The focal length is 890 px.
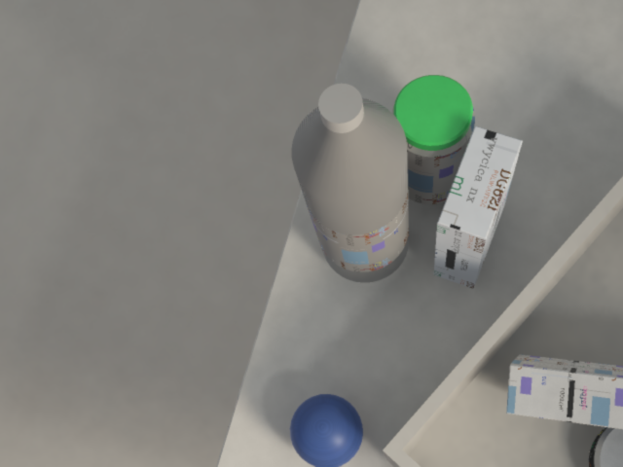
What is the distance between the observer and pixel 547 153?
90.3 cm

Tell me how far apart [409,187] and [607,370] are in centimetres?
24.9

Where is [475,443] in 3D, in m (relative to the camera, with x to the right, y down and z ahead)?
(0.151, 0.193, 0.821)

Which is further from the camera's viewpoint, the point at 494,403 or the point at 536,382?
the point at 494,403

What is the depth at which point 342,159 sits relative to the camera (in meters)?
0.634

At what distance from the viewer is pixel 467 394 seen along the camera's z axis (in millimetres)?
836

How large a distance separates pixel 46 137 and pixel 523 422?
117.0cm

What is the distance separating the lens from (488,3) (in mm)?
963

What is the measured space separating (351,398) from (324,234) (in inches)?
6.97

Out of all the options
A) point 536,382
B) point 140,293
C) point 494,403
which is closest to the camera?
point 536,382

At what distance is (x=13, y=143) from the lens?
1.690 metres

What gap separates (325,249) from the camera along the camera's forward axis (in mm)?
829

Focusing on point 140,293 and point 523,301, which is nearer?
point 523,301

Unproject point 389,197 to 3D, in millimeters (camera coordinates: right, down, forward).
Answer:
(60, -27, 686)

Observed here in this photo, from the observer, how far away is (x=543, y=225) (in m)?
0.881

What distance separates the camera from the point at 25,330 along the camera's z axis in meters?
1.569

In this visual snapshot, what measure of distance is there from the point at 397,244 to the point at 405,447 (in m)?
0.186

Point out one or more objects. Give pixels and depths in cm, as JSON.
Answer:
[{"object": "box", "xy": [474, 205], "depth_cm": 72.5}, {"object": "ball", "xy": [326, 431], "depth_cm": 77.7}, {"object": "bottle", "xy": [354, 183], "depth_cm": 64.9}, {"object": "jar", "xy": [434, 134], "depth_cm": 76.3}]
